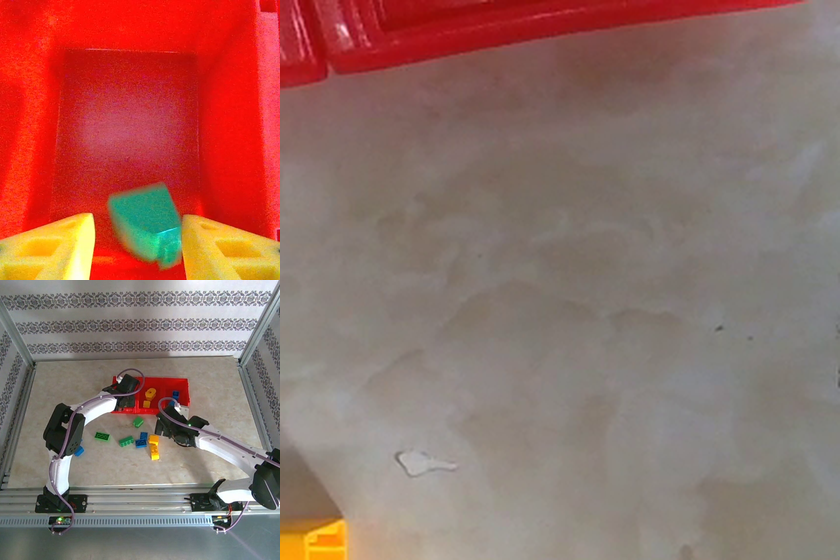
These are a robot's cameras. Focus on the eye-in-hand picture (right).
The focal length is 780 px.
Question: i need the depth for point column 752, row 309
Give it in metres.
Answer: 0.212 metres

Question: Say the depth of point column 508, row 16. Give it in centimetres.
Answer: 19.6 centimetres

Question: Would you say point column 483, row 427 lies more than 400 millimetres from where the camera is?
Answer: nope

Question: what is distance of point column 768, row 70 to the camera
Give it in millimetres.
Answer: 225 millimetres

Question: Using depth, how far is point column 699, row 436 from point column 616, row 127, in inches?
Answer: 3.5 inches

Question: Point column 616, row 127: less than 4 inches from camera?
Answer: nope

